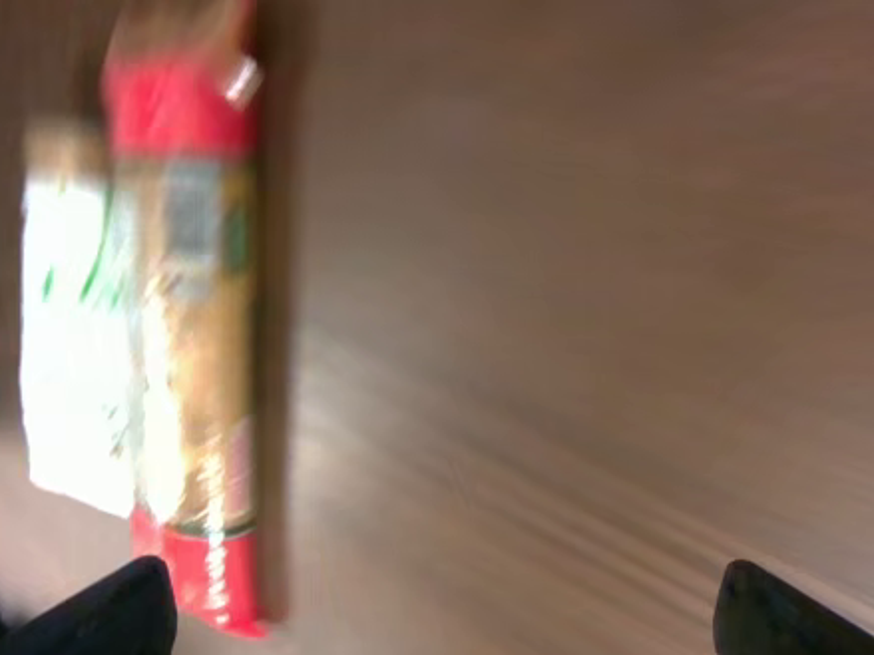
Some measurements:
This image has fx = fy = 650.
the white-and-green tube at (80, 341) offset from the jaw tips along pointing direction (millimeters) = 246
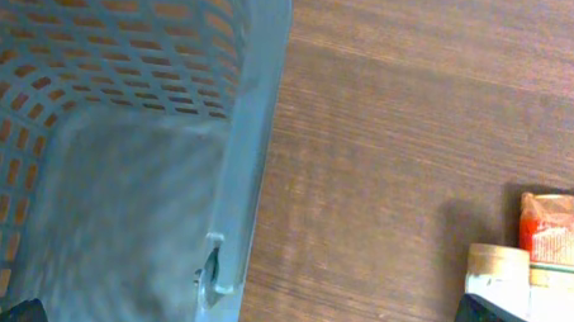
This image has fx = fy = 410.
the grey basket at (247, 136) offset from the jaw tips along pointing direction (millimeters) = 70
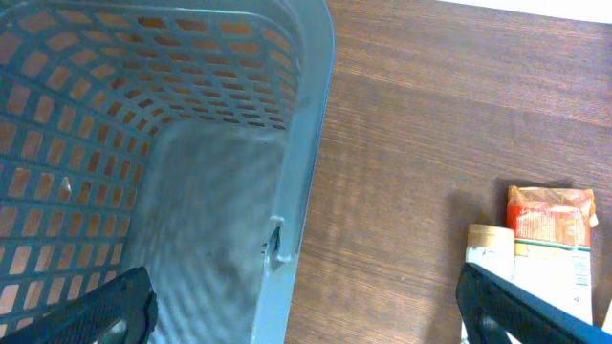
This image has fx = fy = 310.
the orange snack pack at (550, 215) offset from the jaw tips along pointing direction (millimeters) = 232
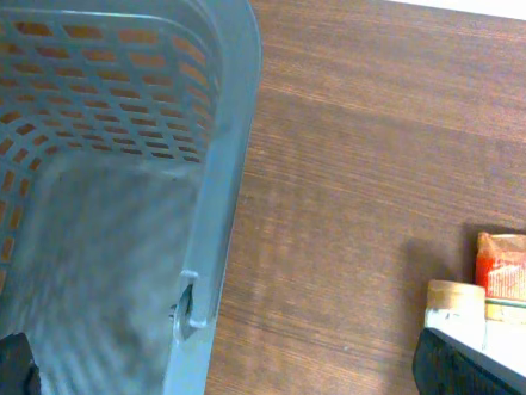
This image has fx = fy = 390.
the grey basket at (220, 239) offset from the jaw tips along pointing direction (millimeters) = 55
